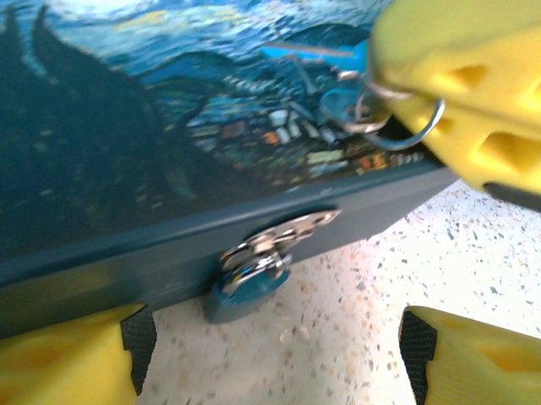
Prompt: What depth does the camera see the spot at [429, 133] at? In cm, please. Round it. Return JSON.
Response: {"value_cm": 6}

Prompt: Of the two, the spot at [298, 177] and the spot at [298, 277], which is closest to the camera? Return JSON.
Response: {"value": "spot at [298, 177]"}

Prompt: Let me check the distance from the spot at [298, 177] to the spot at [384, 23]. In cm, please. Round it. Return JSON.
Response: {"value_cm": 3}

Prompt: Report the depth value at the spot at [384, 23]. In cm, please. Round it. Return JSON.
Response: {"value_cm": 6}

Prompt: What is the depth value of the spot at [206, 335]? In cm, please. Round it. Return JSON.
Response: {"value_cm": 11}

Prompt: Between the spot at [206, 335] and the spot at [298, 277], what's the distance? In cm, please. Round it. Return JSON.
Response: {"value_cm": 4}

